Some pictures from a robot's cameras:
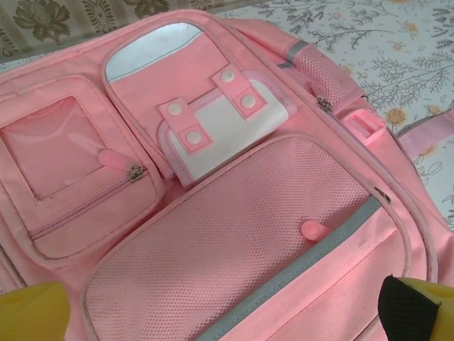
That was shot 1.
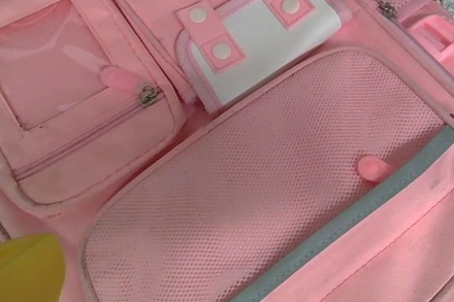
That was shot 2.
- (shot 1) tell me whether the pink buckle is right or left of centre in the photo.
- right
